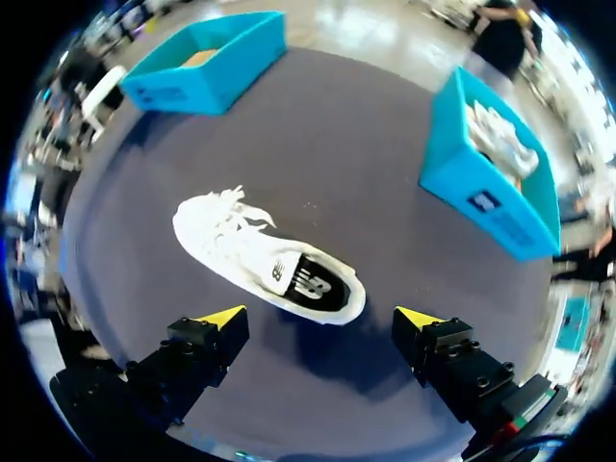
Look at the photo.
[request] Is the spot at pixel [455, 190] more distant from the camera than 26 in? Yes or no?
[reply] no
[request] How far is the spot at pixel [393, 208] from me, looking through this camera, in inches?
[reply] about 12.6 in
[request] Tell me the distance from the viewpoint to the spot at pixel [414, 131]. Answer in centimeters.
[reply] about 35.3 cm
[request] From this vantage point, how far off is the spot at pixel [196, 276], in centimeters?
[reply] about 27.7 cm
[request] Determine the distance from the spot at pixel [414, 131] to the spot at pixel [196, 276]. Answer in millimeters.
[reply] about 495 mm
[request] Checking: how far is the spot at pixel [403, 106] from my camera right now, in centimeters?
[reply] about 36.5 cm
